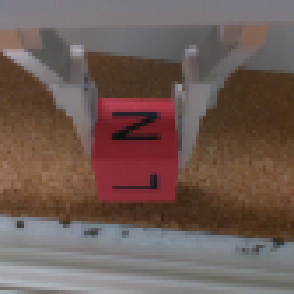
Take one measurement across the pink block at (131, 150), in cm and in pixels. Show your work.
Actual size: about 3.7 cm
Edges: (92, 150), (176, 150)
Apparent size = 176 - 92 = 84 px
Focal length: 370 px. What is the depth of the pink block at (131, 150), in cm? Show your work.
Depth = focal length * actual size / apparent size = 370 * 3.7 / 84 = 16.3 cm
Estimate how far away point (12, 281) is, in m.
0.160
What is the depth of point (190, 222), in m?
0.187
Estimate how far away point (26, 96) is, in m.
0.304
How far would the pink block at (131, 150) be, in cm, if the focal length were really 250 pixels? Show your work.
Depth = focal length * actual size / apparent size = 250 * 3.7 / 84 = 11.0 cm
